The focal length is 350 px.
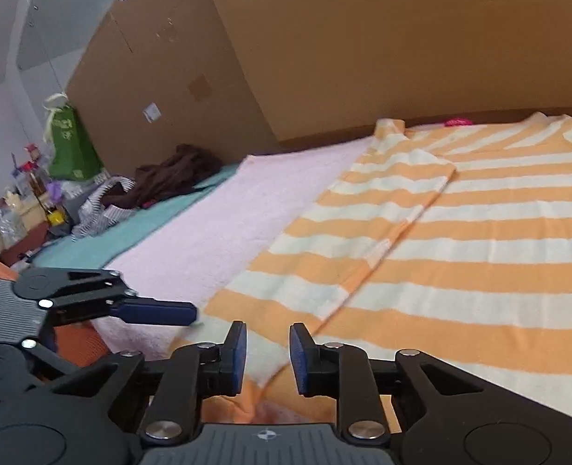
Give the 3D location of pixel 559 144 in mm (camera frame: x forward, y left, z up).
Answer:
(272, -288, 95)

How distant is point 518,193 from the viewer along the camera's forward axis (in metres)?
0.227

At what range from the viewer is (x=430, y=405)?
0.061 m

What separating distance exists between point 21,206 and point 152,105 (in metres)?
0.932

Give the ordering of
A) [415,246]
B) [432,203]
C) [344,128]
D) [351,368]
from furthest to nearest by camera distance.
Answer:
[344,128] → [432,203] → [415,246] → [351,368]

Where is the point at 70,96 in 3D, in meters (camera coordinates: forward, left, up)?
(1.040, 0.794, 0.520)

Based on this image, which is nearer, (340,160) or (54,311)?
(54,311)

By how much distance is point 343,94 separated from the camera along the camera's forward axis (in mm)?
512

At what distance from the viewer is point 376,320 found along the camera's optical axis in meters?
0.184

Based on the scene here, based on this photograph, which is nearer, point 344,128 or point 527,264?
point 527,264

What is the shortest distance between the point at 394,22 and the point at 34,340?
1.682ft

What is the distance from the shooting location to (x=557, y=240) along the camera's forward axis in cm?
16.8

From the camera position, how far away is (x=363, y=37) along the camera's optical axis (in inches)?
17.00

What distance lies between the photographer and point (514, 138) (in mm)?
323

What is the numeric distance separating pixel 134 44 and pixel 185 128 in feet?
0.856

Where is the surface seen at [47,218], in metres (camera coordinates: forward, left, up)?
(1.228, 1.016, 0.070)

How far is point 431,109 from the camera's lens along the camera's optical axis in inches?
17.65

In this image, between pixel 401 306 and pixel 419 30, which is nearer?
pixel 401 306

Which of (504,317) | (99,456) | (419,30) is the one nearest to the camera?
(99,456)

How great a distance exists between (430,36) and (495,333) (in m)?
0.398

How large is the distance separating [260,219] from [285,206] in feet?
0.109

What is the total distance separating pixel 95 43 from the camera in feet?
2.553

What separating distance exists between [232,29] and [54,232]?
94.1cm
